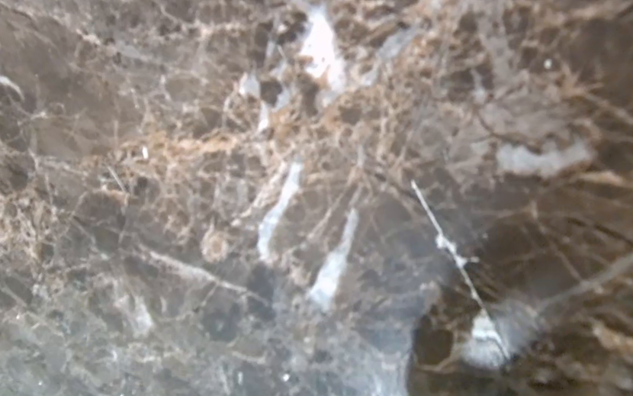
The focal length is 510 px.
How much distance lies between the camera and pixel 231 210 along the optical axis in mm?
125

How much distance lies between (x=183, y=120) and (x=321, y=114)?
0.126ft

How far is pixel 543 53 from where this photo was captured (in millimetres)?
76

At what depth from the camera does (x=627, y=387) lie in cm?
8.1

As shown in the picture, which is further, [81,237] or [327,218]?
[81,237]

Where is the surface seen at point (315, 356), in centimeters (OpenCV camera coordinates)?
(0.1, 3.2, 12.1)

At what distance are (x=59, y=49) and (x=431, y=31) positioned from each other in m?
0.10

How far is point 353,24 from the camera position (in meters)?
0.10

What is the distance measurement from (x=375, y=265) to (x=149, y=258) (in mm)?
66

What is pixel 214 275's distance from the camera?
13.3 centimetres

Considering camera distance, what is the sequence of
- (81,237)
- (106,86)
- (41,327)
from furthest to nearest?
(41,327) → (81,237) → (106,86)

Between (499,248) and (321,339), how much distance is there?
0.05 m

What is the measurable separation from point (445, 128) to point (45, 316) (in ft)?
0.47

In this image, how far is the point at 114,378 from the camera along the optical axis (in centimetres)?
16.7

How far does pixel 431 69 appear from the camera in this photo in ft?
0.29

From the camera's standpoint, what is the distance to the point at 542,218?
82mm

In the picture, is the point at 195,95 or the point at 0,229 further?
the point at 0,229

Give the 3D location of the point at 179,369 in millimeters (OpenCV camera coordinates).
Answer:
(-33, 40, 149)

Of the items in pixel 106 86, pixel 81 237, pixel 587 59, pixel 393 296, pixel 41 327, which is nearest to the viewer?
pixel 587 59

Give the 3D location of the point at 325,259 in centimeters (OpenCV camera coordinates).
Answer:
(0.3, 1.2, 11.3)

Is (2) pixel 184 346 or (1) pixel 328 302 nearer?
(1) pixel 328 302

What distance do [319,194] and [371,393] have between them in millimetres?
41

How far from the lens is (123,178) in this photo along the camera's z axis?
144 mm
